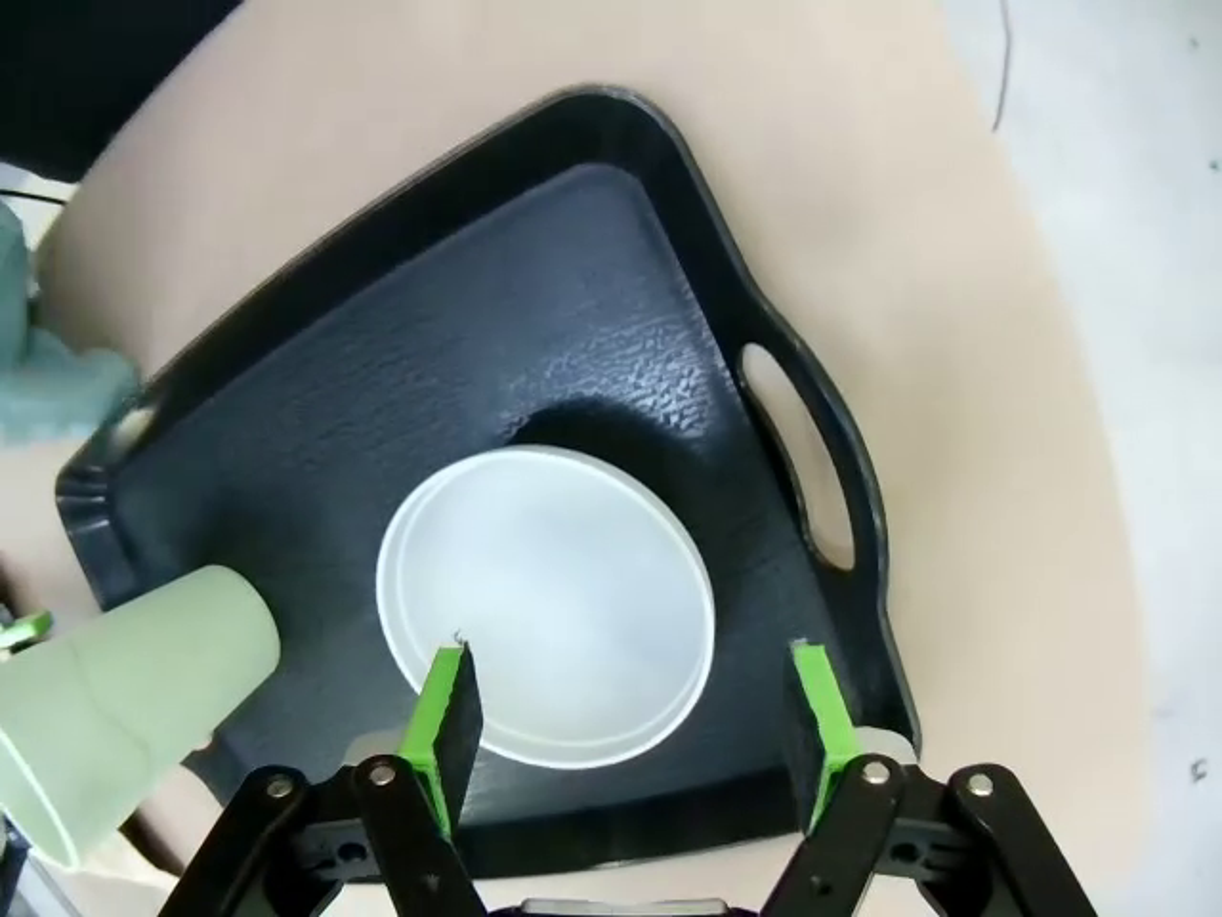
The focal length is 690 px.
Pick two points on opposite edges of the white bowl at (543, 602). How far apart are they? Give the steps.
Physical size ≈ 11.2 cm
Edges: (413, 492), (685, 717)
Apparent size = √((685 − 413)² + (717 − 492)²) = 353 px
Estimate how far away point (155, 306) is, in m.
0.286
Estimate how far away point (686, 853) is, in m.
0.265
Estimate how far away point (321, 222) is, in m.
0.255
